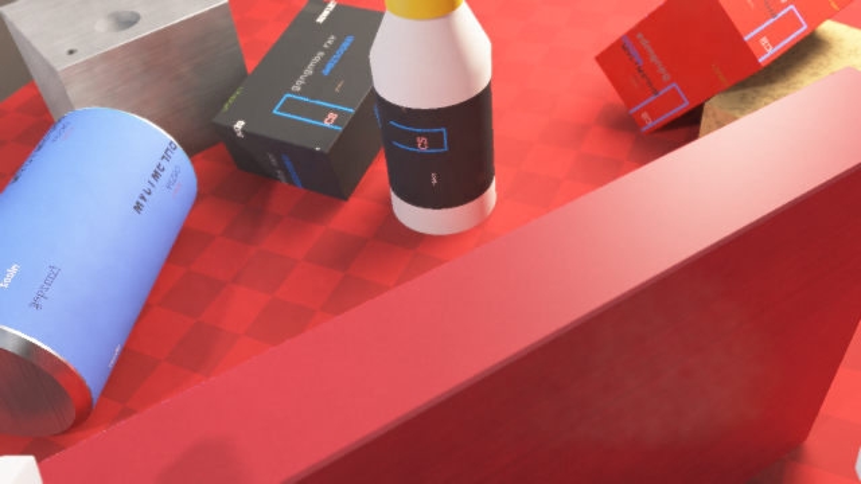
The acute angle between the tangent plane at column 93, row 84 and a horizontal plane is 90 degrees.
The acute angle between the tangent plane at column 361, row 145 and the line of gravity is 0 degrees.
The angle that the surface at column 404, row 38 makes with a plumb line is 27 degrees.
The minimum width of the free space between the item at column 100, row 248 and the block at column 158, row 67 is 1.7 cm.
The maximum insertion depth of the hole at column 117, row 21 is 0.5 cm.
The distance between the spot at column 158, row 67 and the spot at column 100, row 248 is 12.2 cm.
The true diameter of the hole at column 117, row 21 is 2.1 cm.
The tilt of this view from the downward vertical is 46 degrees.
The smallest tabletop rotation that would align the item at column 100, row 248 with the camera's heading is 11 degrees.
